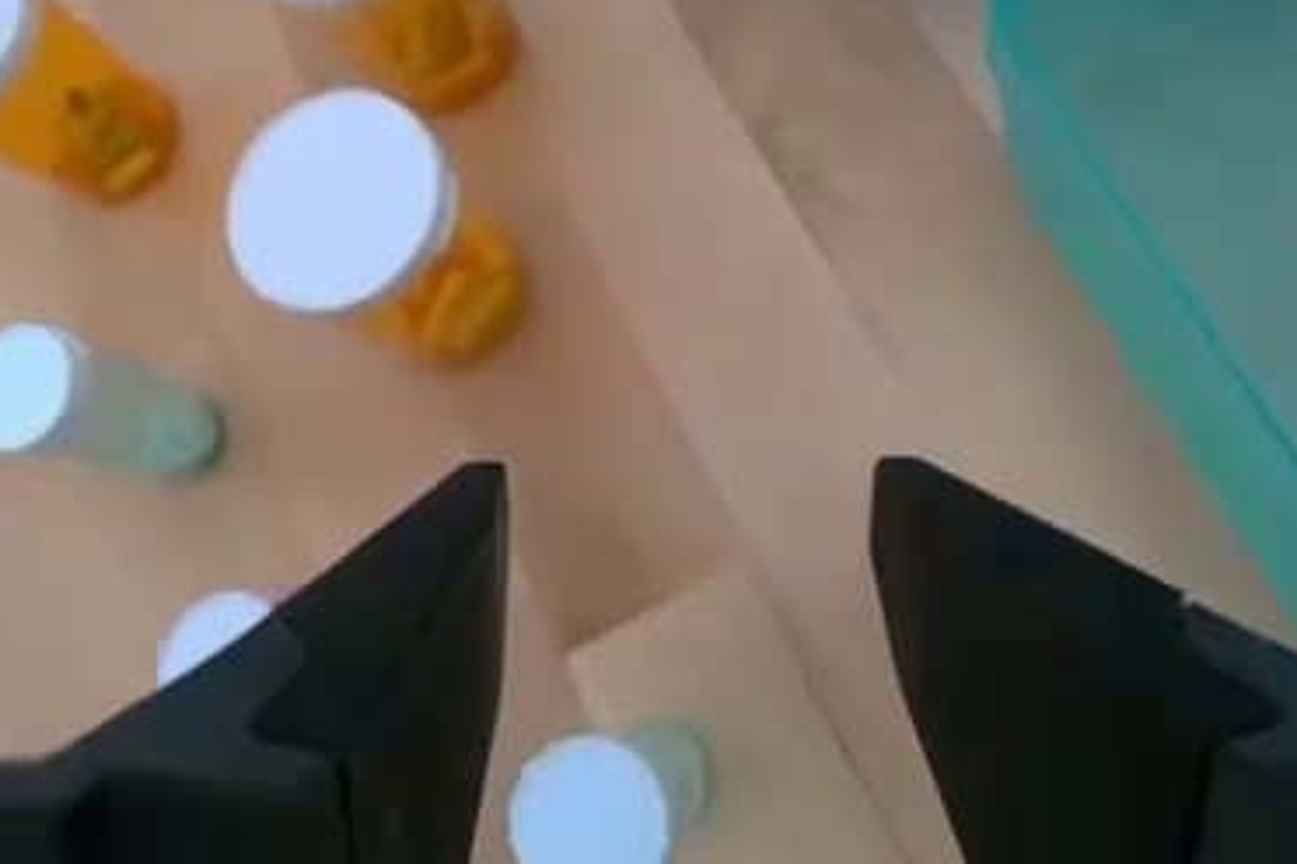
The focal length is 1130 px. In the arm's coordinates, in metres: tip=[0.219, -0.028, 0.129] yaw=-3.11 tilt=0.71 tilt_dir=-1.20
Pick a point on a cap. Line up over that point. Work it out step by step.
Cap: pixel (344, 183)
Where the gripper would land: (831, 597)
Error right in the image ~ -0.078 m
Error up in the image ~ 0.070 m
Image right, in the arm's axes = (cos(yaw), sin(yaw)) = (cos(-3.11), sin(-3.11)) = (-1.000, -0.032)
Image up, in the arm's axes = (-sin(yaw), cos(yaw)) = (0.032, -1.000)
Move = error right * image right + error up * image up = -0.078 * (-1.000, -0.032) + 0.070 * (0.032, -1.000) = (0.080, -0.068) m
Target = tip + move = (0.219, -0.028) + (0.080, -0.068) = (0.299, -0.096) m
Distance to move = sqrt(0.080**2 + (-0.068)**2) = 0.105 m
Lined up before moving (within 0.02 m)? 0.105 >= 0.02, so no
